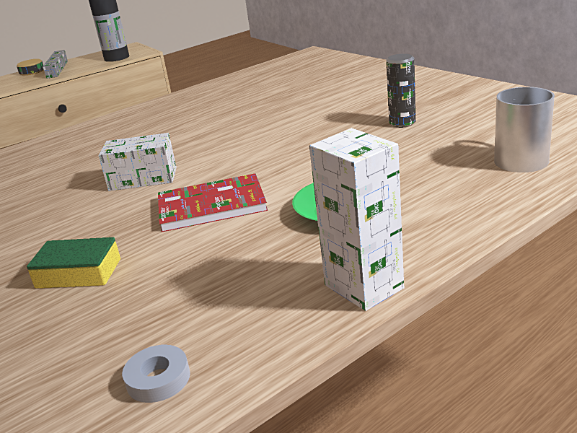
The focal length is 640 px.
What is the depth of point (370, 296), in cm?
76.9
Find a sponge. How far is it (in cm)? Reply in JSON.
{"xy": [74, 263], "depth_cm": 88.1}
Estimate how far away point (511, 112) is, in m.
1.000
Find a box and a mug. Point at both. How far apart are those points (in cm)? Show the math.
Box: pixel (359, 216), depth ≈ 71.1 cm
Mug: pixel (523, 128), depth ≈ 100.2 cm
Difference in the image plane ≈ 31.9 cm
Depth difference = 100.2 - 71.1 = 29.1 cm
Distance = √(difference in the image plane² + depth difference²) = √(31.9² + 29.1²) = 43.2 cm
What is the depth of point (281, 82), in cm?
162.0
